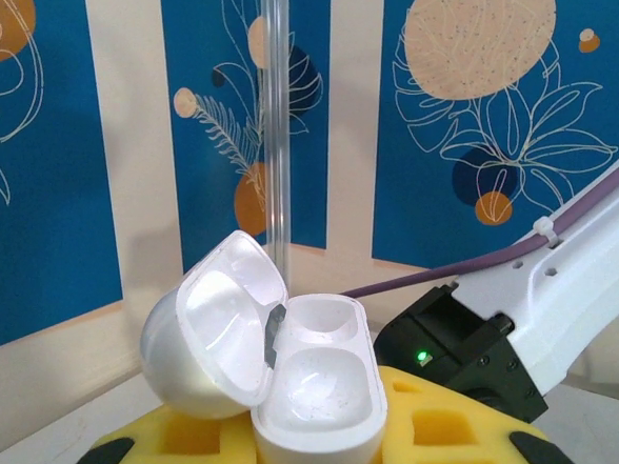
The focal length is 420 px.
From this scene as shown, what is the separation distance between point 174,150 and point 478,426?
72.1cm

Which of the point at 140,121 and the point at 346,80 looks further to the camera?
the point at 346,80

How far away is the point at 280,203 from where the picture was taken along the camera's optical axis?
3.123 feet

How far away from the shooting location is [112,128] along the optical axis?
0.614 metres

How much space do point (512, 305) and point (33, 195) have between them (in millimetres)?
572

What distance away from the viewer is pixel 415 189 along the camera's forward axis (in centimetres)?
79.6

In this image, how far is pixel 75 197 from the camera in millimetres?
581

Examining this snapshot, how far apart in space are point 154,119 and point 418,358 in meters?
0.603

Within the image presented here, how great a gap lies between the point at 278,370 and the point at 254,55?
885 mm

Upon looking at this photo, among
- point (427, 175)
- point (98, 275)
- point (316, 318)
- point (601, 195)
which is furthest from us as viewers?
point (427, 175)

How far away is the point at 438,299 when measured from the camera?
0.244 meters

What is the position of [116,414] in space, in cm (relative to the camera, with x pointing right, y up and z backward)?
(-27.6, -26.0, -58.7)

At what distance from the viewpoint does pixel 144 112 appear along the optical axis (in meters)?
0.656

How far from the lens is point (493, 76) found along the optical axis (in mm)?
685

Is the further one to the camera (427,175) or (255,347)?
(427,175)

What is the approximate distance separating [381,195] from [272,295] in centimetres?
76.7

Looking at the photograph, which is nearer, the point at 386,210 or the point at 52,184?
the point at 52,184

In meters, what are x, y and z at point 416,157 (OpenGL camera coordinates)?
(0.202, 0.141, -0.782)

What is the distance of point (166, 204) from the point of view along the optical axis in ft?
2.350

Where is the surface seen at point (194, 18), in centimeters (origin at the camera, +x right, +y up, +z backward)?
(-19.8, 36.7, -71.3)

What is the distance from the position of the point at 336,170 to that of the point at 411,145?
170 millimetres

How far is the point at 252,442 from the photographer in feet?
0.199

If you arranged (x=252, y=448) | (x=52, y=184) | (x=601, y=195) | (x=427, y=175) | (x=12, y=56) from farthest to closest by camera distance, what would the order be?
(x=427, y=175)
(x=52, y=184)
(x=12, y=56)
(x=601, y=195)
(x=252, y=448)
